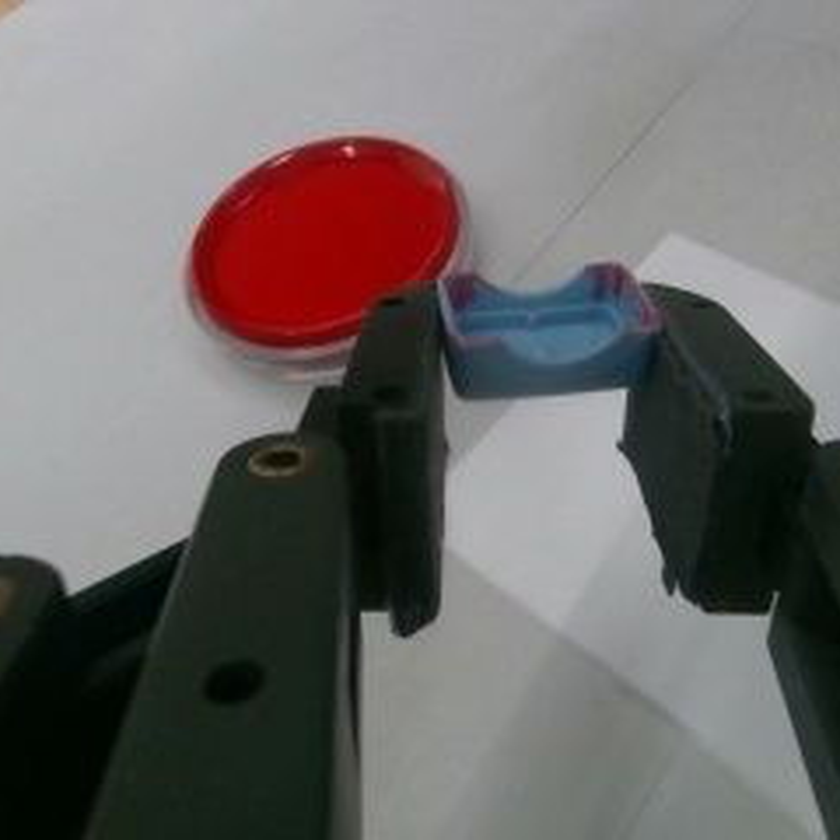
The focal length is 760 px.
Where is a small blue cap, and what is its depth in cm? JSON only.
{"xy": [533, 344], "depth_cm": 8.3}
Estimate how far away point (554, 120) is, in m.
0.238
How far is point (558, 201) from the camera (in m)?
0.219
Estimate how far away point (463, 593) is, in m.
0.161
